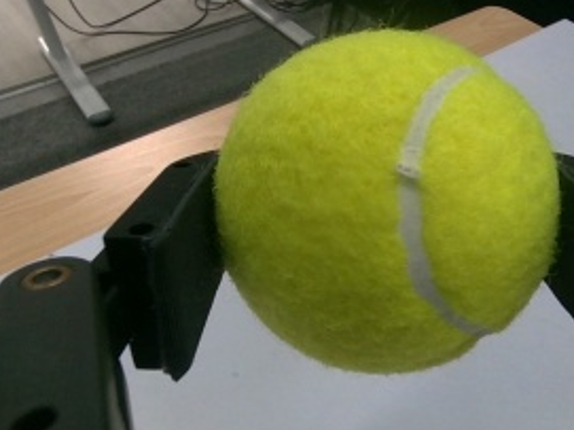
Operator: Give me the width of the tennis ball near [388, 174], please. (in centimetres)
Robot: 6.6
